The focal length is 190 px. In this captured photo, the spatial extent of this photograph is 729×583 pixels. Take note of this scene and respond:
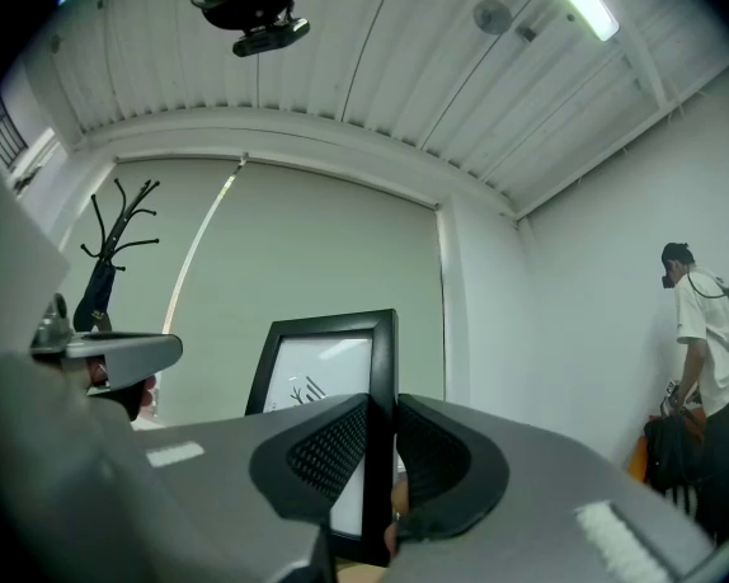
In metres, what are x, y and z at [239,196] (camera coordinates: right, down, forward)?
(-0.874, -0.661, 1.152)

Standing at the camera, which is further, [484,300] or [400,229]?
[400,229]

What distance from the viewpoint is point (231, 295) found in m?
0.955

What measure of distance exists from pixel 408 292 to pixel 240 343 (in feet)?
3.379

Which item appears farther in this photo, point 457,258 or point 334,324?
point 457,258

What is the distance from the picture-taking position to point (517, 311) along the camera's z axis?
123.7cm

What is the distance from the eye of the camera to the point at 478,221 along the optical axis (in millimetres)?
1430

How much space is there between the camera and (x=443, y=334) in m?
1.212

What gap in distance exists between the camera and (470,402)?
89.8 cm

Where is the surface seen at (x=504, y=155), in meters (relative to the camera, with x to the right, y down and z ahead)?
(1.145, -1.168, 1.177)

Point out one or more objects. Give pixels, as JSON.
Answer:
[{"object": "person", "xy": [705, 360]}]

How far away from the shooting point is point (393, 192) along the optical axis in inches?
59.00

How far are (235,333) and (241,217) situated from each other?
0.731 m

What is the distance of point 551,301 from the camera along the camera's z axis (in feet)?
4.073

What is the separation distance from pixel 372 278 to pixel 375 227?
403 millimetres

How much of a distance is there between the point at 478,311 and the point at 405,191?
111.2 centimetres

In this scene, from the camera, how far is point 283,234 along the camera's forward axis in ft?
3.770
